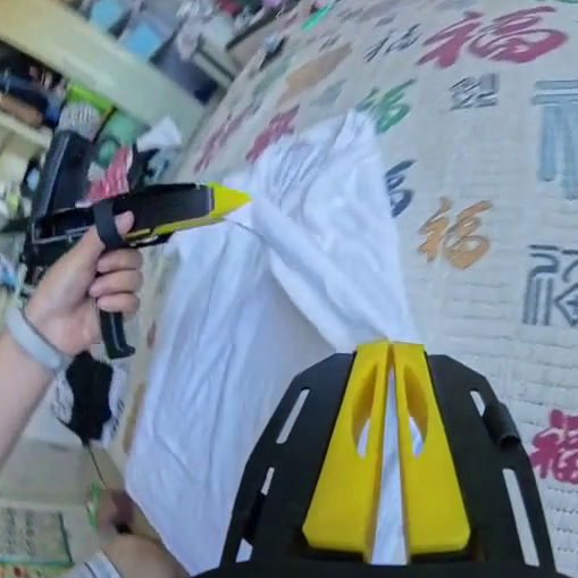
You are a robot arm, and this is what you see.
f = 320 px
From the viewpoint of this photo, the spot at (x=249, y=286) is 0.400 m away.
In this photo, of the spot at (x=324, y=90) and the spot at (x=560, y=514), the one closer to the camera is the spot at (x=560, y=514).
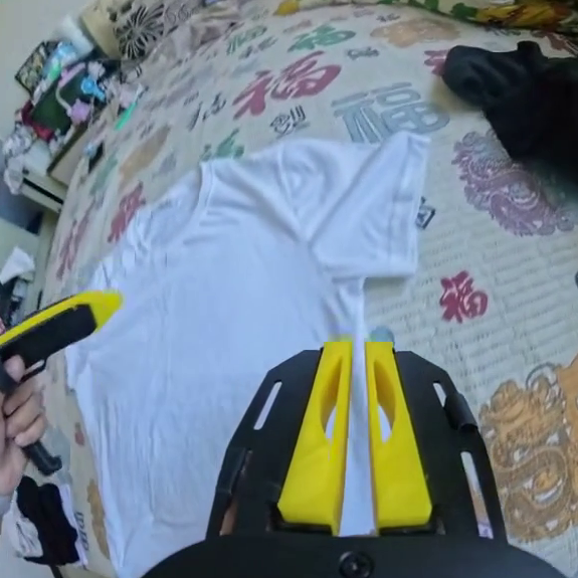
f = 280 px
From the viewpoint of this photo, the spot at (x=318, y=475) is 0.059 m away.
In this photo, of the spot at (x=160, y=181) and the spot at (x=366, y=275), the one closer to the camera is the spot at (x=366, y=275).
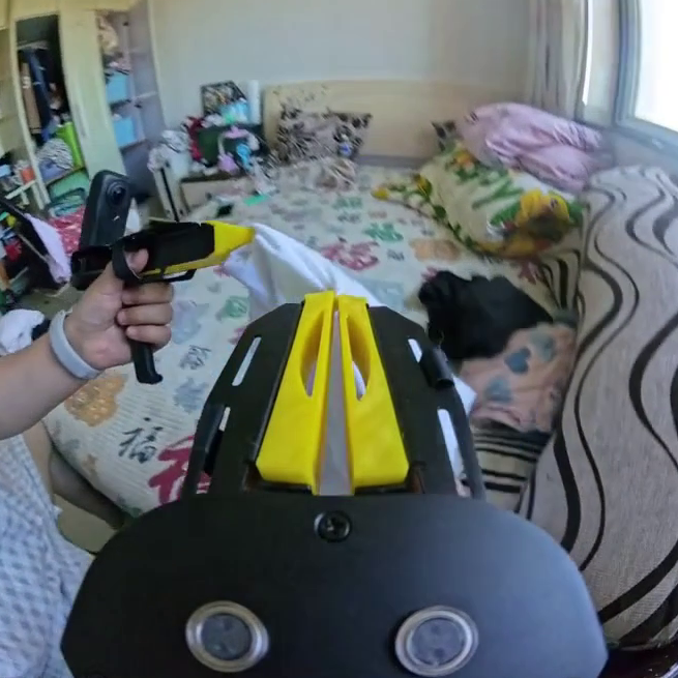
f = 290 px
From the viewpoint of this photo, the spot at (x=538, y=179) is 0.763 m away.
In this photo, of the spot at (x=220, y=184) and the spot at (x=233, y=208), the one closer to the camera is the spot at (x=233, y=208).
